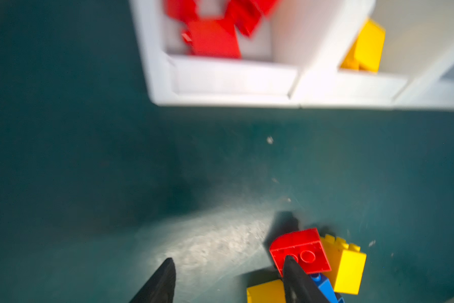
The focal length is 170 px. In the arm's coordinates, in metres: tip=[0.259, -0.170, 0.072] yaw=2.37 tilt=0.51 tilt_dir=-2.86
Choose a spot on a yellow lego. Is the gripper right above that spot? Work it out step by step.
Yellow lego: at (345, 256)
Going straight down, the gripper lands at: (207, 222)
Offset right in the picture ≈ 0.130 m
Offset up in the picture ≈ -0.034 m
Picture right, in the arm's axes = (cos(yaw), sin(yaw)) = (cos(2.37), sin(2.37)) = (-0.717, 0.697)
Picture up, in the arm's axes = (-sin(yaw), cos(yaw)) = (-0.697, -0.717)
Move = offset right × picture right + offset up × picture up = 0.130 × (-0.717, 0.697) + (-0.034) × (-0.697, -0.717) = (-0.070, 0.115) m
New position = tip + move = (0.259, -0.170) + (-0.070, 0.115) = (0.189, -0.055) m
Distance to move = √((-0.070)² + 0.115²) = 0.135 m
Lined up (within 0.02 m)? 0.135 ≥ 0.02, so no
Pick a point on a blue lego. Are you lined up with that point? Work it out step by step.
Blue lego: at (322, 281)
Going straight down, the gripper lands at: (207, 222)
Offset right in the picture ≈ 0.101 m
Offset up in the picture ≈ -0.051 m
Picture right, in the arm's axes = (cos(yaw), sin(yaw)) = (cos(2.37), sin(2.37)) = (-0.717, 0.697)
Picture up, in the arm's axes = (-sin(yaw), cos(yaw)) = (-0.697, -0.717)
Move = offset right × picture right + offset up × picture up = 0.101 × (-0.717, 0.697) + (-0.051) × (-0.697, -0.717) = (-0.037, 0.107) m
New position = tip + move = (0.259, -0.170) + (-0.037, 0.107) = (0.222, -0.063) m
Distance to move = √((-0.037)² + 0.107²) = 0.113 m
Lined up (within 0.02 m)? 0.113 ≥ 0.02, so no
